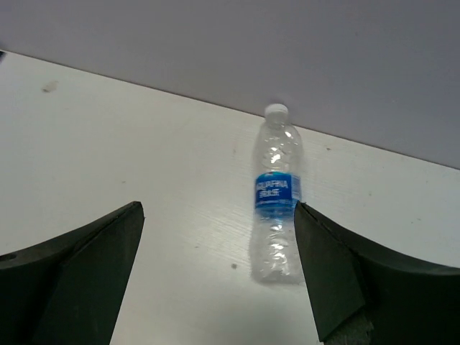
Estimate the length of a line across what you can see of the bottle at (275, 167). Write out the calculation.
True size ≈ 23.0 cm
Edge pixels: (275, 104), (276, 282)
Size in the image = √((276 - 275)² + (282 - 104)²) = 178 px
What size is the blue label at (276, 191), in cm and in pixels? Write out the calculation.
True size ≈ 5.3 cm
Edge pixels: (255, 191), (300, 191)
Size in the image = 300 - 255 = 45 px
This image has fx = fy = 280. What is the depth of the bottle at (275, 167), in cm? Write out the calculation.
Distance from the camera = focal length × true size / size in the image = 280 × 23.0 / 178 = 36.2 cm
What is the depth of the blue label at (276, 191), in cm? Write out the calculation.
Distance from the camera = focal length × true size / size in the image = 280 × 5.3 / 45 = 33.0 cm
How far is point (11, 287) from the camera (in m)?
0.061
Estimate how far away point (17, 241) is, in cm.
41.4
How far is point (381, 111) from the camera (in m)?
0.321
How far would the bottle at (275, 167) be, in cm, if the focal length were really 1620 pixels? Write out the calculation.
Distance from the camera = focal length × true size / size in the image = 1620 × 23.0 / 178 = 209.3 cm
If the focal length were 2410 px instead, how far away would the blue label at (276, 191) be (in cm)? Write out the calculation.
Distance from the camera = focal length × true size / size in the image = 2410 × 5.3 / 45 = 283.8 cm
